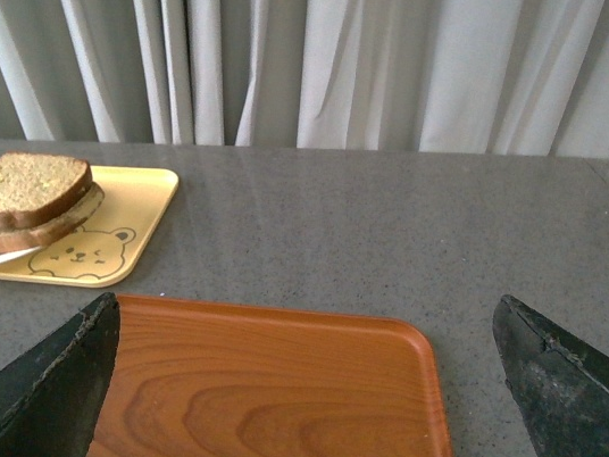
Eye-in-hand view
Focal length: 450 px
> Along the approach axis only, how far from the fingertips to the brown wooden tray seen at (270, 392)?
6.1 in
> From the camera's perspective on the wrist, up or down to point at the brown wooden tray seen at (270, 392)?
Down
> How far left/right must the TCP travel to sit in line with the brown wooden tray seen at (270, 392)?
0.3 in to the left
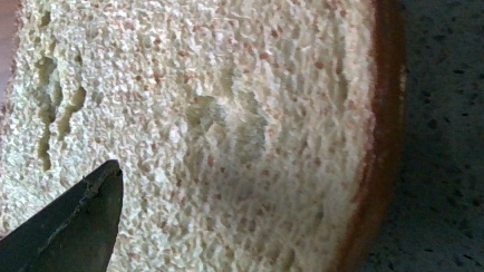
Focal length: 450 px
> Along the approach axis only, how far from the fingertips to the full slice?
0.6 in
> How far left/right must the TCP travel to sit in line with the full slice?
1.1 in to the left
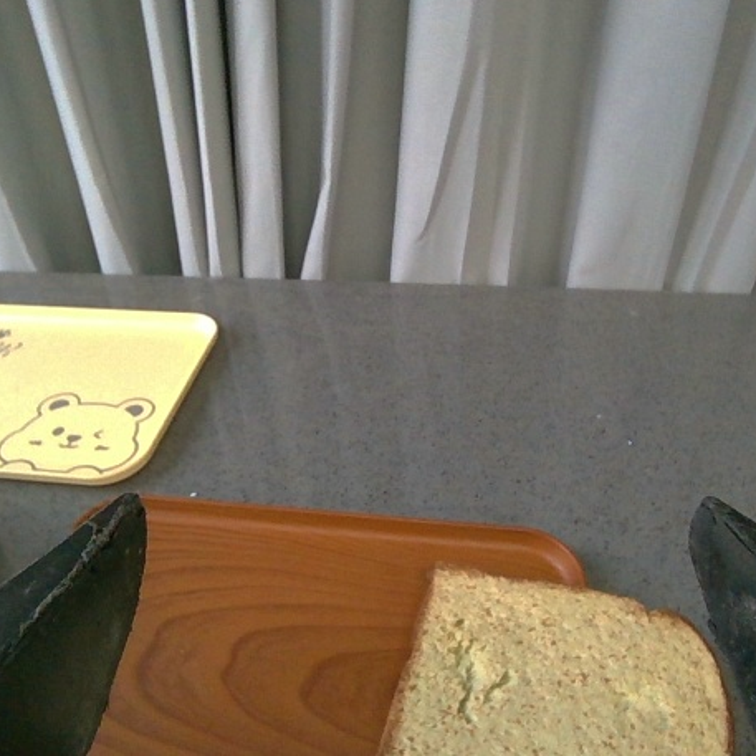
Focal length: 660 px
> Along the approach axis only, how far from the fingertips to the brown wooden tray seen at (265, 624)?
6.5 in
> How far left/right must the TCP travel to sit in line with the brown wooden tray seen at (265, 624)?
2.5 in to the left
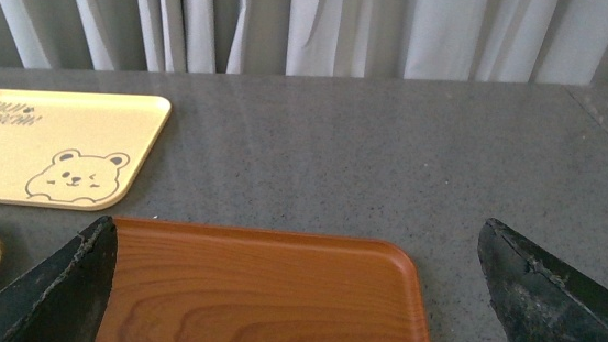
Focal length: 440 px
> Along the approach axis only, how far from the fingertips to the wooden tray seen at (251, 313)?
6.0 in
> How far left/right must the TCP travel to sit in line with the wooden tray seen at (251, 313)?
0.7 in to the left
